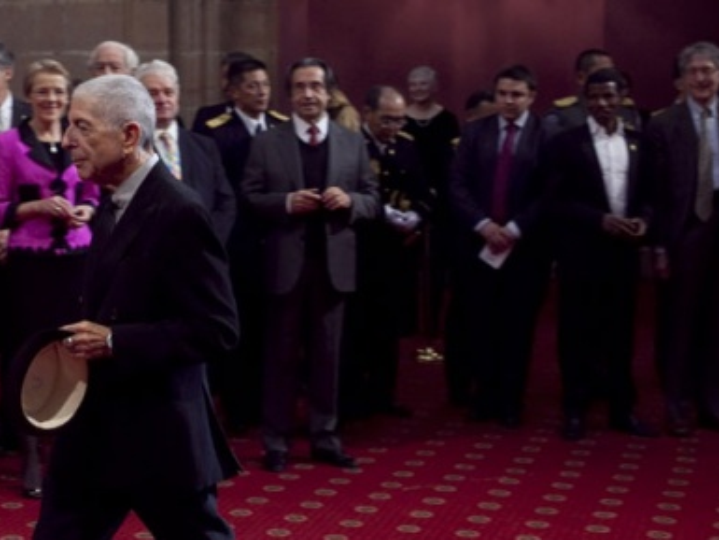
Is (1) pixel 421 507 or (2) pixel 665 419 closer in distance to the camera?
(1) pixel 421 507

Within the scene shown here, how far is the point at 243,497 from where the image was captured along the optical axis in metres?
6.48

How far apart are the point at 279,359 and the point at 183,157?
0.84m

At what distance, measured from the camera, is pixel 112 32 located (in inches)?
415

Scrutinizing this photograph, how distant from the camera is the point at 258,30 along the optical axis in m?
10.8

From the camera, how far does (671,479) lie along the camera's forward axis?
6943mm

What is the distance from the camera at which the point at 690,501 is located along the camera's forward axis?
656cm

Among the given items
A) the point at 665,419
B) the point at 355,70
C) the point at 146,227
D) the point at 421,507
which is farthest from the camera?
the point at 355,70

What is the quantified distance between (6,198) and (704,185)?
2924 millimetres

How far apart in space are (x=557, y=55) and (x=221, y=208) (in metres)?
7.58

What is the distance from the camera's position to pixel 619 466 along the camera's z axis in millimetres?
7167

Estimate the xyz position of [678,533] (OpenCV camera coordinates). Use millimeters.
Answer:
(1020, 842, 6113)

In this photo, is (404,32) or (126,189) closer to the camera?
(126,189)

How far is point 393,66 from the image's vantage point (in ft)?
47.1

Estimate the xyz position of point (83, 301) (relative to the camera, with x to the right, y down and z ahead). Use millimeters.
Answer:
(-580, 67, 3958)

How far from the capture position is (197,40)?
10.5 metres

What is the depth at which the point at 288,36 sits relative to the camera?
37.6 ft

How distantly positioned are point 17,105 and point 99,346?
3938mm

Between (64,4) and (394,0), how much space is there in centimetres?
433

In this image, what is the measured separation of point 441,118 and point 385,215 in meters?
2.29

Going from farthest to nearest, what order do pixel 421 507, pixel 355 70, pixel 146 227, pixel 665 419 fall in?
pixel 355 70 > pixel 665 419 > pixel 421 507 > pixel 146 227

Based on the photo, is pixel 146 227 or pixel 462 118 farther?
pixel 462 118

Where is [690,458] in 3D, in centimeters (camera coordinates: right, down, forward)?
(127, 72, 734)
